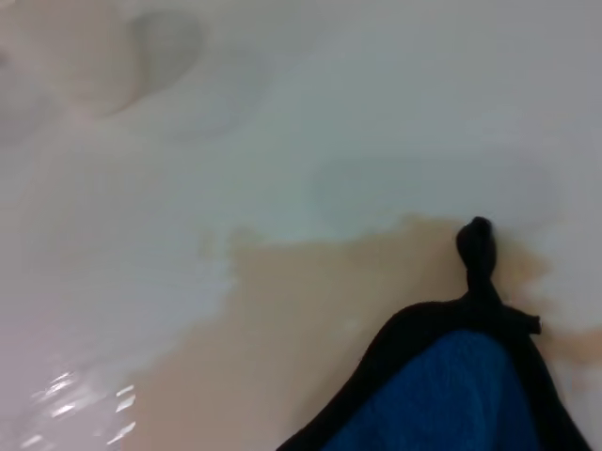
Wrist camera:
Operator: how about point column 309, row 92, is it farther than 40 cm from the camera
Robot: no
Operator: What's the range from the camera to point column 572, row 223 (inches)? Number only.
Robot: 8.6
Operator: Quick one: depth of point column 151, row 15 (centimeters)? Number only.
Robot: 34.7
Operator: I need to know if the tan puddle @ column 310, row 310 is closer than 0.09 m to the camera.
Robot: no
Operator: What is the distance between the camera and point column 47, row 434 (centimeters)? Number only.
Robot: 22.5
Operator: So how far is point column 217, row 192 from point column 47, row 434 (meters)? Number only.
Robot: 0.122
